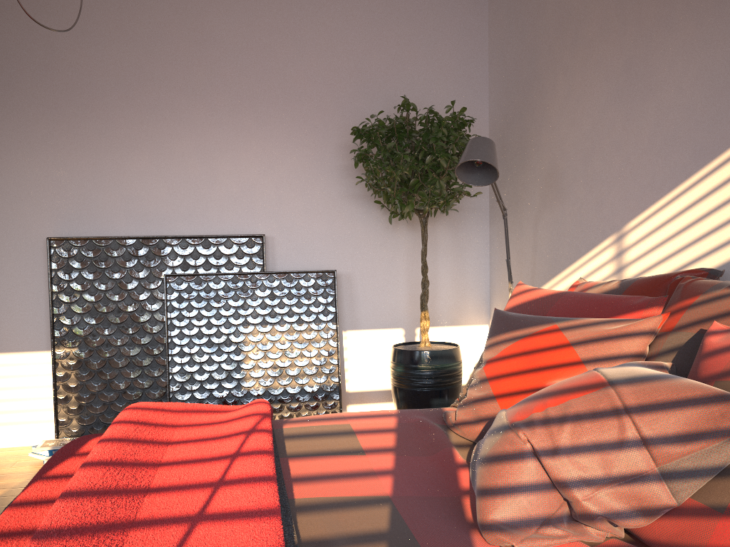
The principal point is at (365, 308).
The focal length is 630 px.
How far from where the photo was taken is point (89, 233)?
377 centimetres

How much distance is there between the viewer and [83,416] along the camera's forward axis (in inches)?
146

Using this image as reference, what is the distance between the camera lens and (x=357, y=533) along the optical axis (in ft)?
4.18

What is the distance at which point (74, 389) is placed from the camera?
146 inches

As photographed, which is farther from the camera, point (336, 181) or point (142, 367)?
point (336, 181)

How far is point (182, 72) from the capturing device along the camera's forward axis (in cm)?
380

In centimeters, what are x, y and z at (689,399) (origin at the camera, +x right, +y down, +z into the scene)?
(62, 18, 122)

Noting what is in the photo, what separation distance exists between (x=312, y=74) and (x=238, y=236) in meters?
1.12

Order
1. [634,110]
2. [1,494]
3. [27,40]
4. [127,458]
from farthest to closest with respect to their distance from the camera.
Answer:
[27,40] → [1,494] → [634,110] → [127,458]

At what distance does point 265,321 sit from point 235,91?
1.42 m

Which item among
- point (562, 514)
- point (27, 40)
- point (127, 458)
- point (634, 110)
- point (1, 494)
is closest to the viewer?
point (562, 514)

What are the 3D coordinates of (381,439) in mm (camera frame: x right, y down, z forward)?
(50, 394, 1890)

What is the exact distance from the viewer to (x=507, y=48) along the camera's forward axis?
385 centimetres

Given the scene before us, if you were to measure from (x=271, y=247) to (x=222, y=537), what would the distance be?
9.74 feet

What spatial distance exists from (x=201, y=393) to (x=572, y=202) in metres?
2.32

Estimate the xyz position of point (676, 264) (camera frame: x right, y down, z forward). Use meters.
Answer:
(1.19, -0.17, 2.42)

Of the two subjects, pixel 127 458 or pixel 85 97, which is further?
pixel 85 97

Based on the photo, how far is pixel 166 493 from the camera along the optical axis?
54.6 inches

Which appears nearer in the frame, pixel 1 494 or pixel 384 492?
pixel 384 492

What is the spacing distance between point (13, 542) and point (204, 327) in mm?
2448

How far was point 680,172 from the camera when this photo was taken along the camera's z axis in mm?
2378

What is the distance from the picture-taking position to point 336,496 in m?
1.46

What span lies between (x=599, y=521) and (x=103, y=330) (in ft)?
10.5
